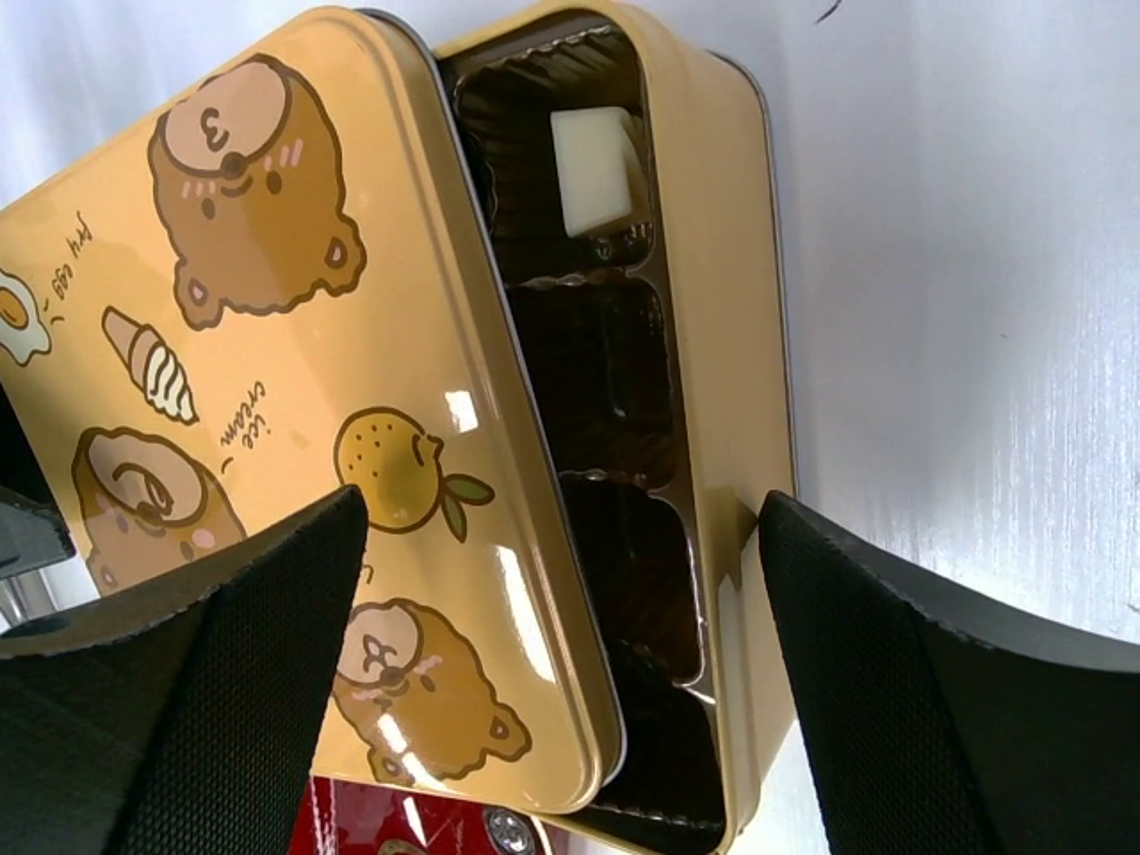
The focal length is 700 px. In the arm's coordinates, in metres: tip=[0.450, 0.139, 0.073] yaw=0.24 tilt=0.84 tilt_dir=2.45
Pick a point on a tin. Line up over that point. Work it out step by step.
Tin: pixel (722, 268)
Where the gripper would land: (559, 510)
Error right in the picture ≈ 0.029 m
Error up in the picture ≈ 0.051 m
Picture right, in the arm's axes = (cos(yaw), sin(yaw)) = (cos(0.24), sin(0.24)) = (0.971, 0.238)
Picture up, in the arm's axes = (-sin(yaw), cos(yaw)) = (-0.238, 0.971)
Move = error right × picture right + error up × picture up = 0.029 × (0.971, 0.238) + 0.051 × (-0.238, 0.971) = (0.016, 0.056) m
Goal = tip + move = (0.450, 0.139) + (0.016, 0.056) = (0.466, 0.195) m
Length of the move = √(0.016² + 0.056²) = 0.058 m
Lined up already (within 0.02 m)? 0.058 ≥ 0.02, so no
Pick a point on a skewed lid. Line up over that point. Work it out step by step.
Skewed lid: pixel (269, 357)
Where the gripper would land: (559, 510)
Error right in the picture ≈ -0.063 m
Error up in the picture ≈ 0.031 m
Picture right, in the arm's axes = (cos(yaw), sin(yaw)) = (cos(0.24), sin(0.24)) = (0.971, 0.238)
Picture up, in the arm's axes = (-sin(yaw), cos(yaw)) = (-0.238, 0.971)
Move = error right × picture right + error up × picture up = -0.063 × (0.971, 0.238) + 0.031 × (-0.238, 0.971) = (-0.069, 0.015) m
Goal = tip + move = (0.450, 0.139) + (-0.069, 0.015) = (0.381, 0.154) m
Length of the move = √((-0.069)² + 0.015²) = 0.071 m
Lined up already (within 0.02 m)? 0.071 ≥ 0.02, so no
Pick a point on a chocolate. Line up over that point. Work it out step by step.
Chocolate: pixel (597, 164)
Where the gripper would land: (559, 510)
Error right in the picture ≈ -0.002 m
Error up in the picture ≈ 0.073 m
Picture right, in the arm's axes = (cos(yaw), sin(yaw)) = (cos(0.24), sin(0.24)) = (0.971, 0.238)
Picture up, in the arm's axes = (-sin(yaw), cos(yaw)) = (-0.238, 0.971)
Move = error right × picture right + error up × picture up = -0.002 × (0.971, 0.238) + 0.073 × (-0.238, 0.971) = (-0.019, 0.070) m
Goal = tip + move = (0.450, 0.139) + (-0.019, 0.070) = (0.431, 0.209) m
Length of the move = √((-0.019)² + 0.070²) = 0.073 m
Lined up already (within 0.02 m)? 0.073 ≥ 0.02, so no
